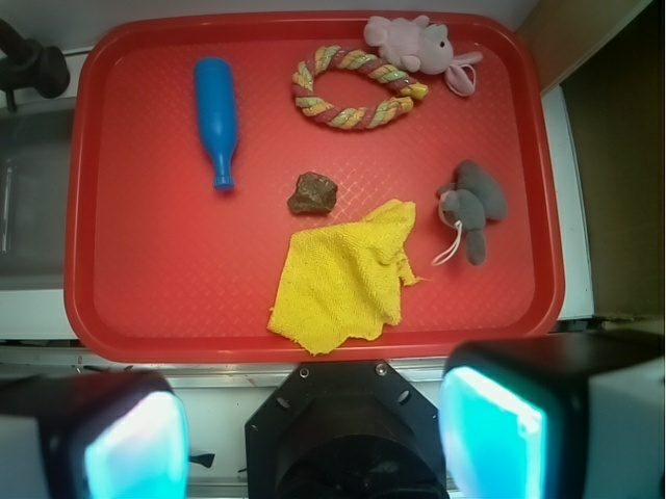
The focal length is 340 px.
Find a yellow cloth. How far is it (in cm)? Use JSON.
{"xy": [348, 276], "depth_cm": 27.7}
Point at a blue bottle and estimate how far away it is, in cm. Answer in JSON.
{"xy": [216, 121], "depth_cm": 27.8}
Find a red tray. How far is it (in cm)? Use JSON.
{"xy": [146, 303], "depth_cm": 28.8}
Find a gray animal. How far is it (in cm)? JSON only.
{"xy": [472, 207], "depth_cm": 26.5}
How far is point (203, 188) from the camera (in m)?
0.297
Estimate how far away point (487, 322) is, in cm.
29.7
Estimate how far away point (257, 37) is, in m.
0.311
